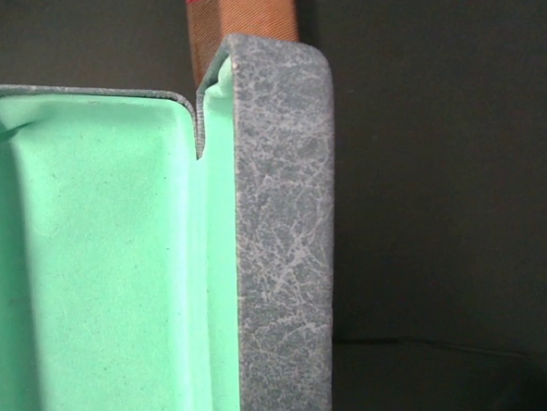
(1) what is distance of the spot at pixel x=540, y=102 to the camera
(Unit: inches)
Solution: 10.2
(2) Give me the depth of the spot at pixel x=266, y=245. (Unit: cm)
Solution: 6.2
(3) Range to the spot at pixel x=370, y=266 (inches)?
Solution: 9.3
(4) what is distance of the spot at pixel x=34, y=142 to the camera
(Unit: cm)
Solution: 12.7
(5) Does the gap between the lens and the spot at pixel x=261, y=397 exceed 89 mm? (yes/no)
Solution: no
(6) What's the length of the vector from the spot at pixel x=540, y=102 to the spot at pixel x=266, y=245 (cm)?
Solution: 27.6
